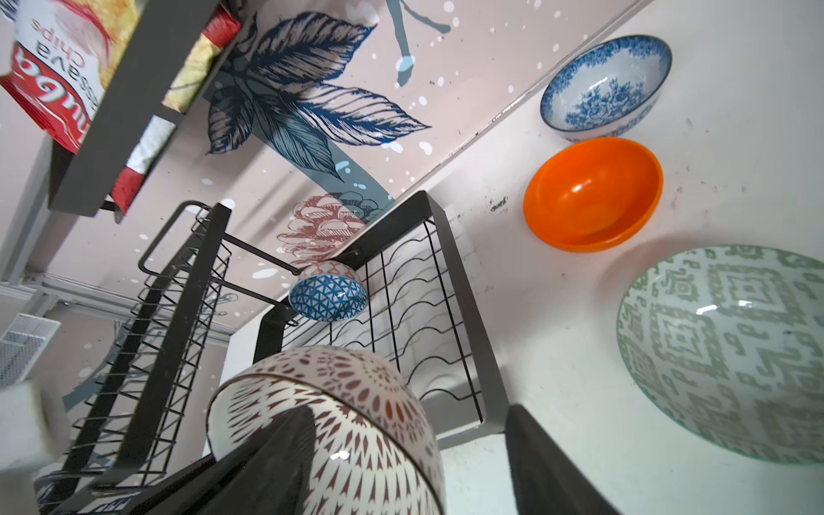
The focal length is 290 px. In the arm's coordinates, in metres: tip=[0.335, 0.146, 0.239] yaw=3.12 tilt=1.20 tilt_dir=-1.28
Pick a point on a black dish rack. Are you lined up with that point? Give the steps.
Black dish rack: pixel (464, 290)
Spot straight below the gripper: (579, 457)
Error right in the image ≈ -0.057 m
Error up in the image ≈ 0.138 m
Image right, in the arm's axes = (cos(yaw), sin(yaw)) = (cos(3.12), sin(3.12)) = (-1.000, 0.022)
Image up, in the arm's axes = (-sin(yaw), cos(yaw)) = (-0.022, -1.000)
Move = error right × image right + error up × image up = -0.057 × (-1.000, 0.022) + 0.138 × (-0.022, -1.000) = (0.054, -0.139) m
Target = tip + move = (0.335, 0.146) + (0.054, -0.139) = (0.389, 0.007) m
Distance to move = √(0.054² + (-0.139)²) = 0.149 m
Lined up (within 0.02 m)? 0.149 ≥ 0.02, so no
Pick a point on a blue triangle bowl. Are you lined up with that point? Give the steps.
Blue triangle bowl: pixel (328, 296)
Spot straight below the gripper: (579, 457)
Error right in the image ≈ -0.294 m
Error up in the image ≈ 0.204 m
Image right, in the arm's axes = (cos(yaw), sin(yaw)) = (cos(3.12), sin(3.12)) = (-1.000, 0.022)
Image up, in the arm's axes = (-sin(yaw), cos(yaw)) = (-0.022, -1.000)
Move = error right × image right + error up × image up = -0.294 × (-1.000, 0.022) + 0.204 × (-0.022, -1.000) = (0.290, -0.210) m
Target = tip + move = (0.335, 0.146) + (0.290, -0.210) = (0.625, -0.064) m
Distance to move = √(0.290² + (-0.210)²) = 0.358 m
Lined up (within 0.02 m)? 0.358 ≥ 0.02, so no
